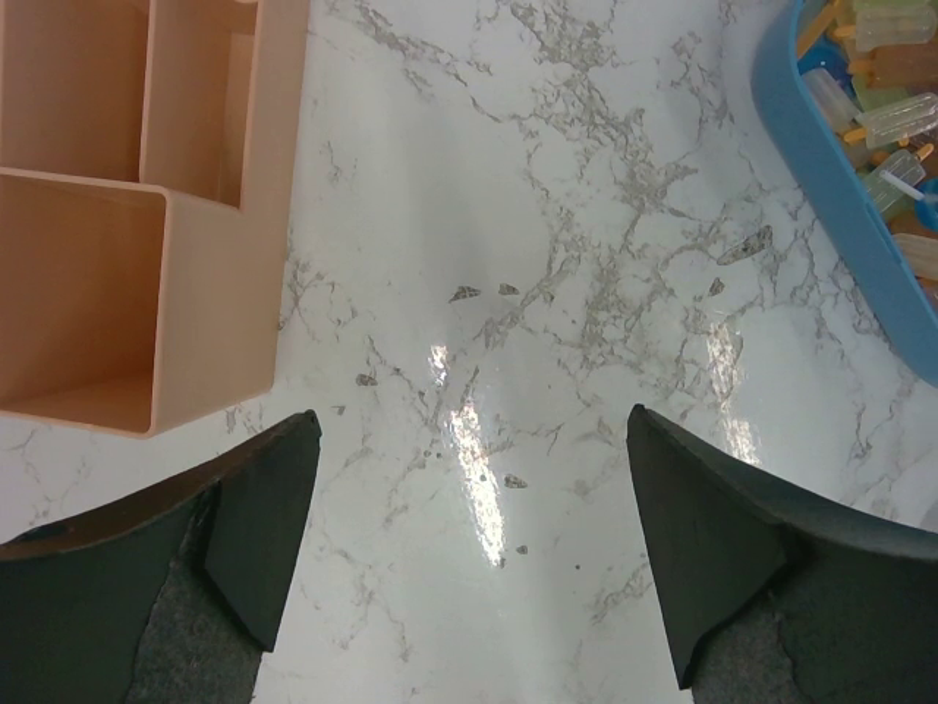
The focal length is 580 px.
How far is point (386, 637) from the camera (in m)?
0.29
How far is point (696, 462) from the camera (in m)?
0.10
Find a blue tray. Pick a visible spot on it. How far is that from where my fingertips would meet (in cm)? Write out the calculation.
Where the fingertips would meet: at (471, 426), depth ~ 14.9 cm
Blue tray: at (812, 153), depth ~ 21.6 cm
Forward = object depth - fingertip depth = 21.6 - 14.9 = 6.7 cm
Right of the fingertips ~ 12.9 cm
Down from the fingertips ~ -9.5 cm
Straight-line distance = sqrt(forward**2 + right**2 + down**2) = sqrt(6.7**2 + 12.9**2 + (-9.5)**2) = 17.4 cm
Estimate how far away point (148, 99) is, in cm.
20.5
